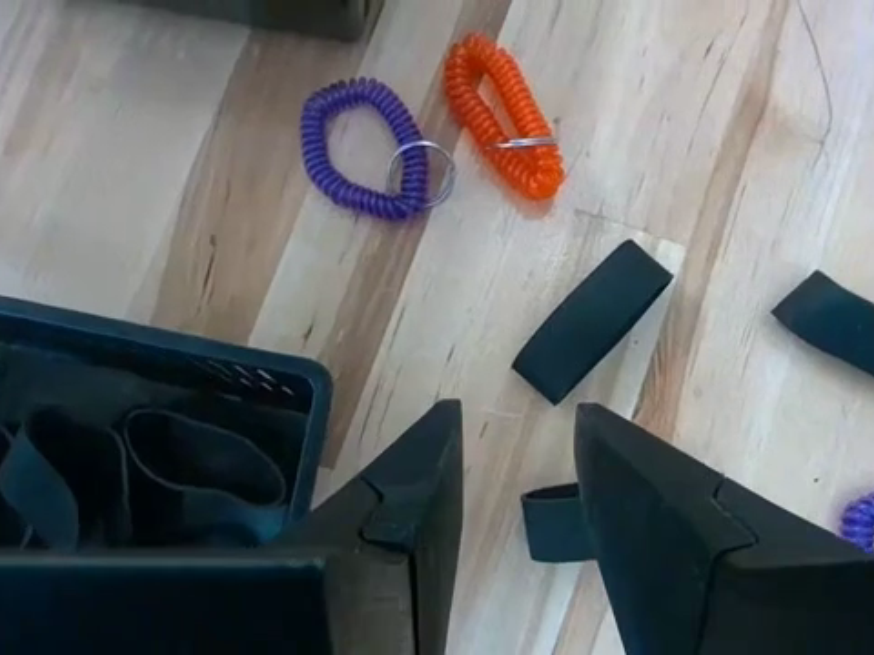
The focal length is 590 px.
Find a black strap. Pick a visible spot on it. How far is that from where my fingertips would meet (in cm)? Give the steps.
Where the fingertips would meet: at (515, 435), depth ≈ 11.0 cm
Black strap: at (552, 508), depth ≈ 18.1 cm
Ahead = object depth - fingertip depth = 18.1 - 11.0 = 7.1 cm
Right of the fingertips ≈ 1.8 cm
Down from the fingertips ≈ 3.5 cm
Total distance = √(ahead² + right² + down²) = √(7.1² + 1.8² + 3.5²) = 8.1 cm
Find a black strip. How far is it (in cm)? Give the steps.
Location: (609, 301)
Edges: (532, 383), (651, 257)
Apparent span = √((651 - 532)² + (383 - 257)²) = 173 px
Physical span ≈ 5.7 cm
Depth = focal length · physical span / apparent span = 590 · 5.7 / 173 = 19.4 cm
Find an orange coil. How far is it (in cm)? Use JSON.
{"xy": [527, 166], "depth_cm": 19.6}
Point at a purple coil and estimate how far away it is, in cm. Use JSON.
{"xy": [350, 93], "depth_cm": 20.7}
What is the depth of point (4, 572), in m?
0.04
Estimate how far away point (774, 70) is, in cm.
20.9
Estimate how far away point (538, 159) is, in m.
0.19
